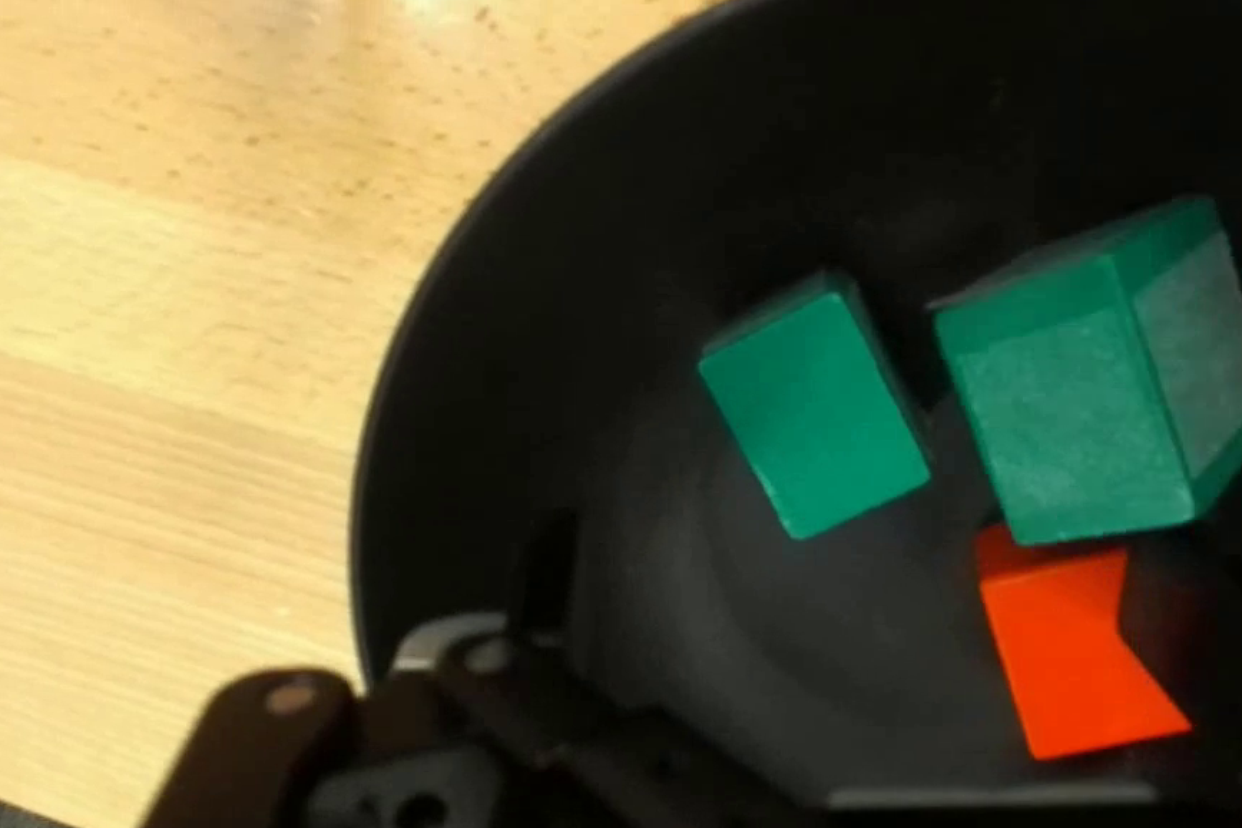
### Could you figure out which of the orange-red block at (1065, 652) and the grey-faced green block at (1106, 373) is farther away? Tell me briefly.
The orange-red block lies farther out.

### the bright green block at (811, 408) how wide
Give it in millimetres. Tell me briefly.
About 28 mm across.

